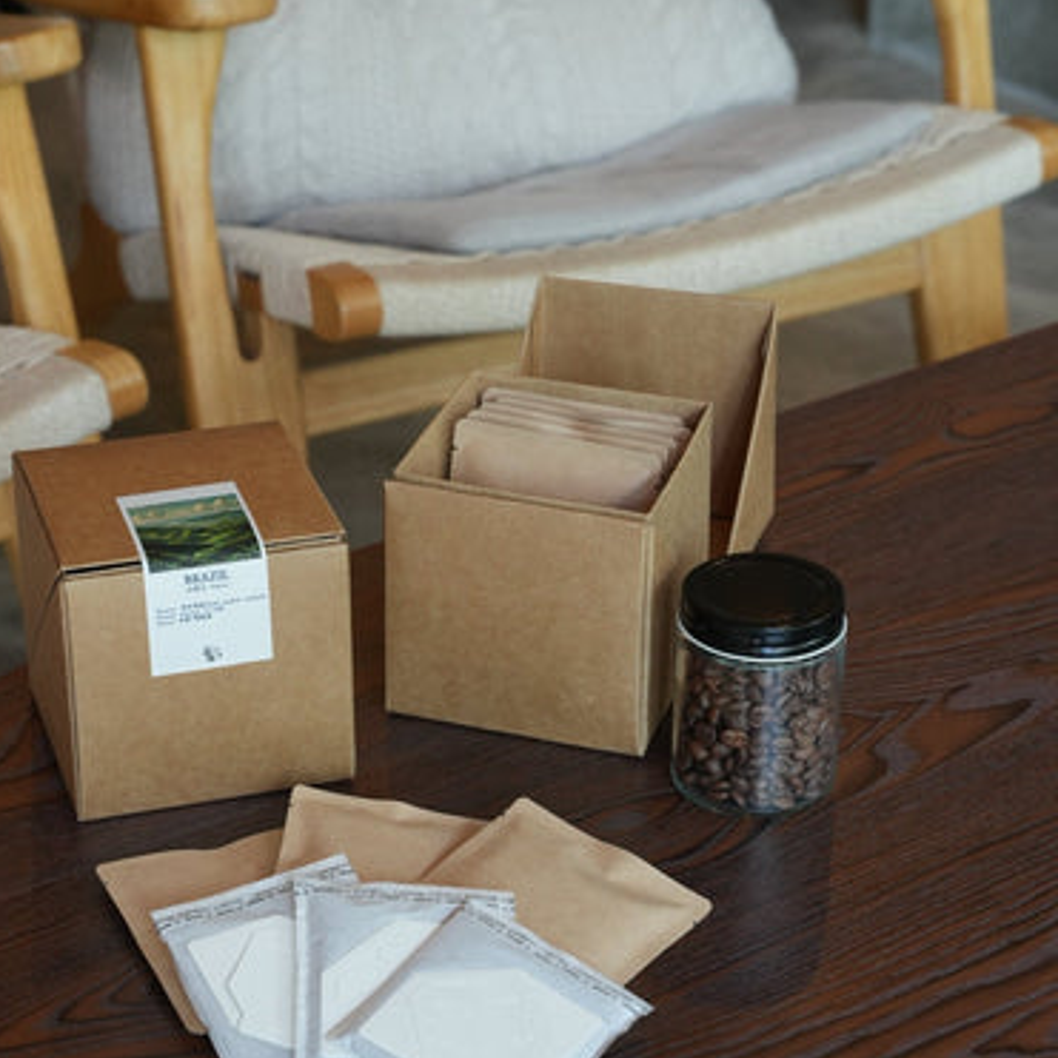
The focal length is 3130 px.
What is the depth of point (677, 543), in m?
1.338
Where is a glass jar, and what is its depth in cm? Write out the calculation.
Position in the image: (757, 682)
Endpoints: (748, 811), (768, 554)
Size in the image = √((768 − 748)² + (811 − 554)²) = 258 px
Real size ≈ 10.4 cm
Depth = focal length × real size ÷ size in the image = 3130 × 10.4 ÷ 258 = 126.2 cm
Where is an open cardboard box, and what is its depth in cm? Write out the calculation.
Position in the image: (563, 563)
Endpoints: (454, 717), (728, 300)
Size in the image = √((728 − 454)² + (717 − 300)²) = 499 px
Real size ≈ 21.3 cm
Depth = focal length × real size ÷ size in the image = 3130 × 21.3 ÷ 499 = 133.6 cm
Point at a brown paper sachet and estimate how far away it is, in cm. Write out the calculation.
Position in the image: (577, 888)
Endpoints: (463, 845), (682, 933)
Size in the image = √((682 − 463)² + (933 − 845)²) = 236 px
Real size ≈ 9.4 cm
Depth = focal length × real size ÷ size in the image = 3130 × 9.4 ÷ 236 = 124.7 cm
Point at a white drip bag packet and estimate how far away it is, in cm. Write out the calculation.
Position in the image: (491, 1025)
Endpoints: (335, 1030), (648, 1010)
Size in the image = √((648 − 335)² + (1030 − 1010)²) = 314 px
Real size ≈ 11.6 cm
Depth = focal length × real size ÷ size in the image = 3130 × 11.6 ÷ 314 = 115.6 cm
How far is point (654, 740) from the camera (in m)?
1.351
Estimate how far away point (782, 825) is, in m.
1.289
